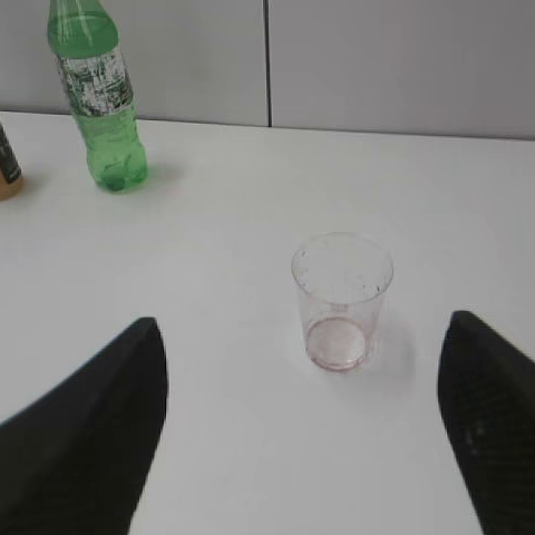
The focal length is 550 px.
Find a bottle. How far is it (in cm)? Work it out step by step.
Pixel: (81, 30)
Edge pixels: (69, 100), (130, 81)
Apparent size = √((130 - 69)² + (100 - 81)²) = 64 px
Real size ≈ 5.8 cm
Depth = focal length × real size / apparent size = 550 × 5.8 / 64 = 49.8 cm
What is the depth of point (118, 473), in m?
0.09
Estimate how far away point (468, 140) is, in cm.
66.1
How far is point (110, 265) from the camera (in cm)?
50.8
